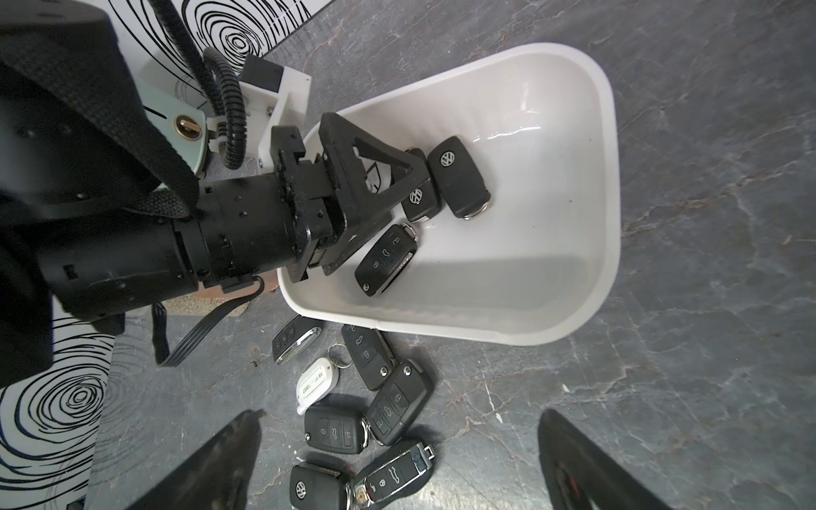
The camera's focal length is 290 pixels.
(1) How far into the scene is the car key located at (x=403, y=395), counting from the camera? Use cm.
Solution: 22.3 cm
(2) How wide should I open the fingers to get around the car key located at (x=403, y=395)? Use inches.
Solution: 1.4 in
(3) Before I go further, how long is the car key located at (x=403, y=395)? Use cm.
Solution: 6.7 cm
